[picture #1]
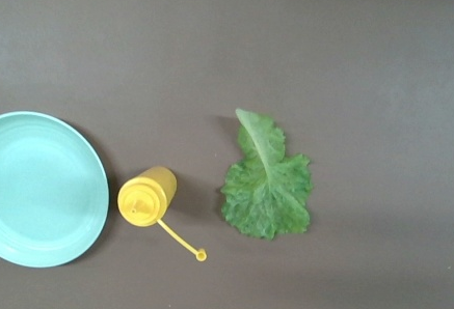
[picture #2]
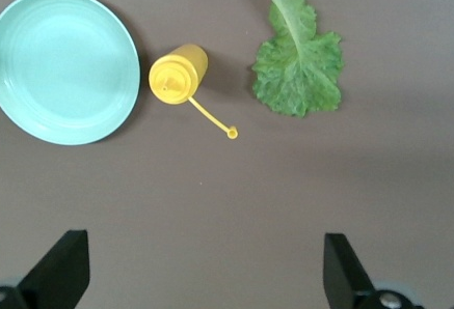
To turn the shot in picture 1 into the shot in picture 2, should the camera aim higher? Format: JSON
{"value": "no"}
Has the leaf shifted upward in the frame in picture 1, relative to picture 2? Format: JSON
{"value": "no"}
